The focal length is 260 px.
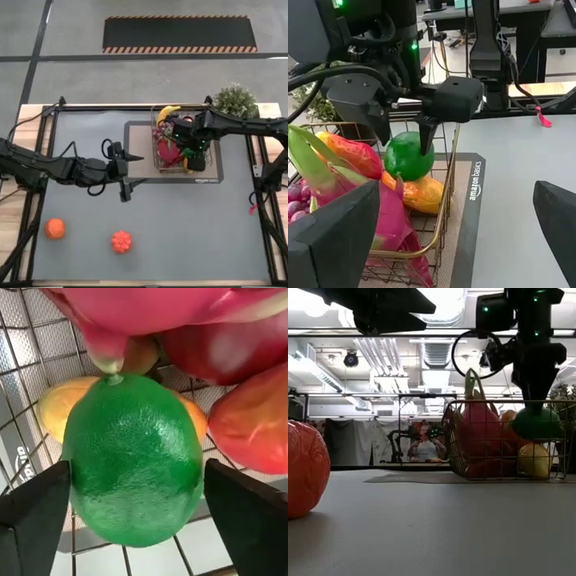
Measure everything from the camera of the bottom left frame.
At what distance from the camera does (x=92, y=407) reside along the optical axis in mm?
99

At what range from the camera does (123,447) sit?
0.308ft

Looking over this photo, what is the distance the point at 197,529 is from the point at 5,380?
0.23m

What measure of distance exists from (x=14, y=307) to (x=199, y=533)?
0.27 meters

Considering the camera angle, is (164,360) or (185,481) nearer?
(185,481)

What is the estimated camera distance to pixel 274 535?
0.07 metres

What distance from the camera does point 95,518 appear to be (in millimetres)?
101

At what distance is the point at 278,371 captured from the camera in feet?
0.46

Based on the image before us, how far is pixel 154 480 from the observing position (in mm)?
97

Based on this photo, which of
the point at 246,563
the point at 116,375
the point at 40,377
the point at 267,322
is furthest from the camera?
the point at 40,377

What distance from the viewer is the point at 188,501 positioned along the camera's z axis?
105 millimetres

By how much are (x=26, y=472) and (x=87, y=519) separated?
139mm

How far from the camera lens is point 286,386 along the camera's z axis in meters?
0.13

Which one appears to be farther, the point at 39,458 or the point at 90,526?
the point at 39,458

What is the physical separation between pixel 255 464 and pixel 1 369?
0.19 m

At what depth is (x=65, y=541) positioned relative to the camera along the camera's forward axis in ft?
0.81

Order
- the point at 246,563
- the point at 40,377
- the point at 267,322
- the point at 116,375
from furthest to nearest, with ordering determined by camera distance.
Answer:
the point at 40,377
the point at 267,322
the point at 116,375
the point at 246,563

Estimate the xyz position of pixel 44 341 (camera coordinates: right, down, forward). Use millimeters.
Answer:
(-76, -69, 191)

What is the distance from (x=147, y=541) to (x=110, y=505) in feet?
0.07

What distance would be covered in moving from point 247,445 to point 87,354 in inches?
5.21

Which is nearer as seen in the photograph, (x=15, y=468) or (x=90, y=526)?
(x=90, y=526)

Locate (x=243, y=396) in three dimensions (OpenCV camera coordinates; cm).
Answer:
(5.4, -2.0, 14.9)

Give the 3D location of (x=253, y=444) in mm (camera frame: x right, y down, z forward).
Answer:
(58, 7, 146)
